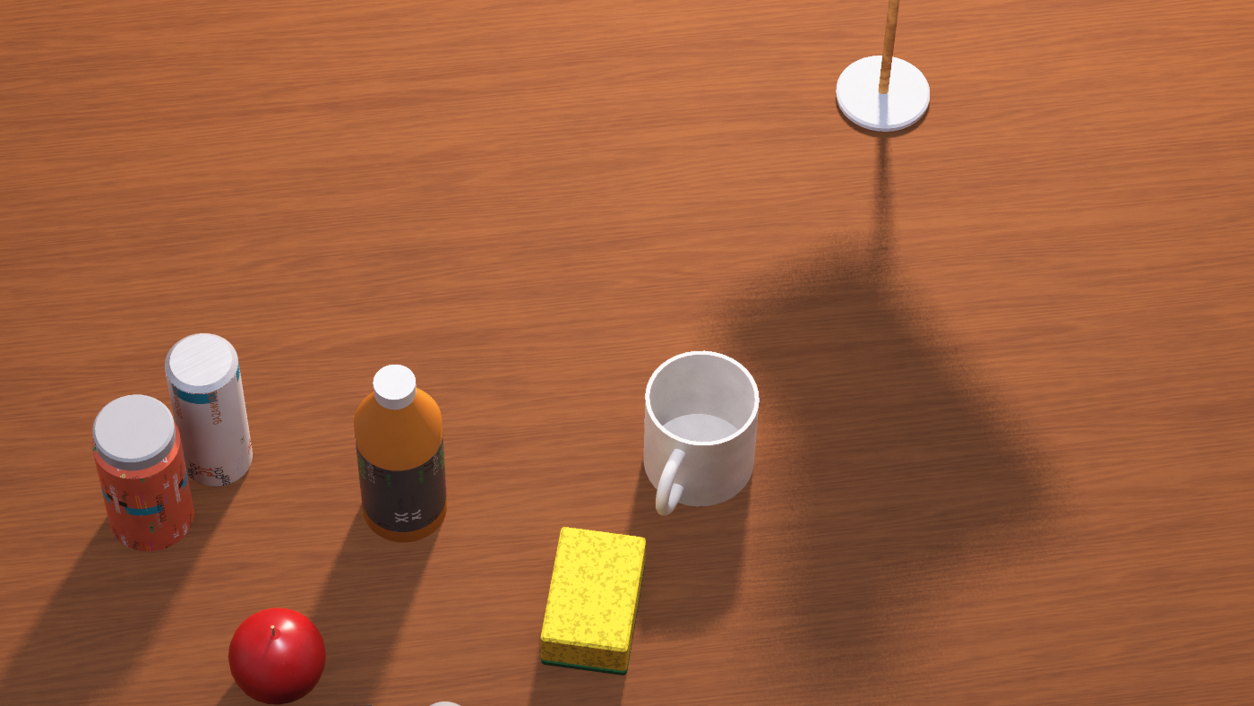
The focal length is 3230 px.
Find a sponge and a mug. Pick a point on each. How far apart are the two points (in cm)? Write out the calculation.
Sponge: pixel (593, 601), depth ~ 233.6 cm
Mug: pixel (700, 429), depth ~ 246.2 cm
Difference across the image ~ 14.6 cm
Depth difference = 246.2 - 233.6 = 12.6 cm
Straight-line distance = sqrt(difference across the image**2 + depth difference**2) = sqrt(14.6**2 + 12.6**2) = 19.3 cm
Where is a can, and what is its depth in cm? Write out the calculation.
Location: (210, 408)
Opposite edges: (173, 416), (245, 403)
Span in the image = sqrt((245 - 173)**2 + (416 - 403)**2) = 73 px
True span ~ 5.3 cm
Depth = focal length * true span / span in the image = 3230 * 5.3 / 73 = 234.5 cm
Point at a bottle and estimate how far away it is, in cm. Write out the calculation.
Location: (400, 458)
Opposite edges: (357, 457), (443, 449)
Span in the image = sqrt((443 - 357)**2 + (457 - 449)**2) = 86 px
True span ~ 6.2 cm
Depth = focal length * true span / span in the image = 3230 * 6.2 / 86 = 232.9 cm
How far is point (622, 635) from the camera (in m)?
2.320
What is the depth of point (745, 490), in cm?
243.6
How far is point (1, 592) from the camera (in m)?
2.378
